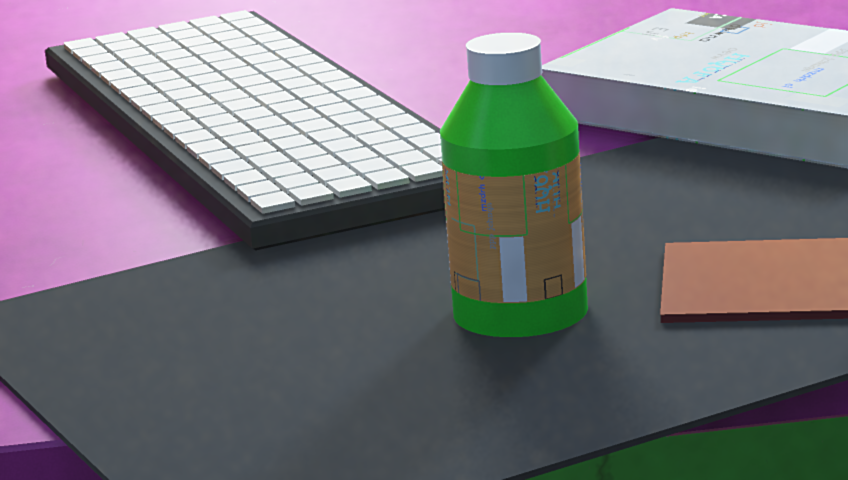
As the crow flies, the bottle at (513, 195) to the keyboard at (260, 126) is 29 cm.
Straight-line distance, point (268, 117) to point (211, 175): 8 cm.
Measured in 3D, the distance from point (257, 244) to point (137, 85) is 24 cm.
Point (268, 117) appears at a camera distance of 127 cm.
